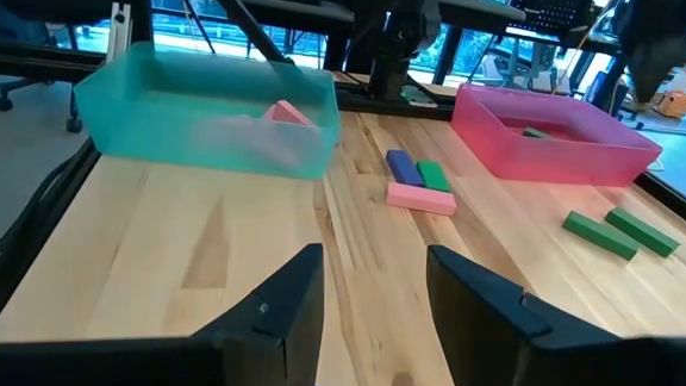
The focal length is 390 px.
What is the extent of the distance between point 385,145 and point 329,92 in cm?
10.4

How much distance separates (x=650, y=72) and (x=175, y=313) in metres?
0.518

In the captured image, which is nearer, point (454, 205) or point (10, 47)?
point (454, 205)

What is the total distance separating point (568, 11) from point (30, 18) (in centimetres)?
286.3

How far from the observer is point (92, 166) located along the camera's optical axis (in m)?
0.378

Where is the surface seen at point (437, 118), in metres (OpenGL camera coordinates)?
(0.158, 0.124, -0.641)

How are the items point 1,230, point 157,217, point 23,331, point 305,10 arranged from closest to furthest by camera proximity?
point 23,331, point 157,217, point 305,10, point 1,230

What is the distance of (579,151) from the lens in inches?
19.67

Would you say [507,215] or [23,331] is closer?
[23,331]

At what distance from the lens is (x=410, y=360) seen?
0.873 feet

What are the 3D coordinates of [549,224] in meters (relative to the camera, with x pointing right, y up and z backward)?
(0.240, -0.037, -0.444)

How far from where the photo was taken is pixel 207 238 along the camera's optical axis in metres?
0.326

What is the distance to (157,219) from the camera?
33.4cm

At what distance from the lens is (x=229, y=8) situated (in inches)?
19.41

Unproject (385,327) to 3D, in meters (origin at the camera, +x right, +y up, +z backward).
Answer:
(0.031, -0.099, -0.285)

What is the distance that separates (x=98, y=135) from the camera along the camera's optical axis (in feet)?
1.267

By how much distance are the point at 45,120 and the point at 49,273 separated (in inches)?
85.73

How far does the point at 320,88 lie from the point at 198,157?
0.679 ft

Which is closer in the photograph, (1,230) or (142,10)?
(142,10)

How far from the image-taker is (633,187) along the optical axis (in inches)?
22.46

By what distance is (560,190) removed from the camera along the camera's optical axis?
0.519 m

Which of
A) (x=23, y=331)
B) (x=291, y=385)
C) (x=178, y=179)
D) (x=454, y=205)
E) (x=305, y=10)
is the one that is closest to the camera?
(x=291, y=385)

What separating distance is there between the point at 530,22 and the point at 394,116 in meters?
1.964
